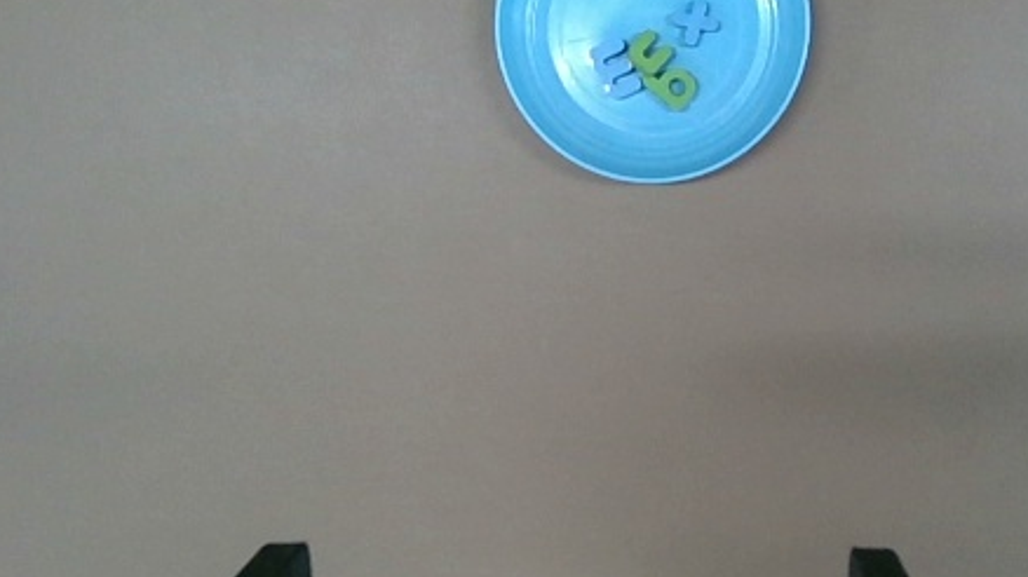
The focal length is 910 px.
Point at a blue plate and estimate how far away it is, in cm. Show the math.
Pixel: (585, 116)
Endpoints: (494, 23), (810, 23)
Span in pixels = 810 - 494 = 316 px
True span: about 20.1 cm
Depth = focal length * true span / span in pixels = 910 * 20.1 / 316 = 57.9 cm
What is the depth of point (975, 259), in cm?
61.2
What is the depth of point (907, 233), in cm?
61.1
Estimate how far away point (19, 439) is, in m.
0.64
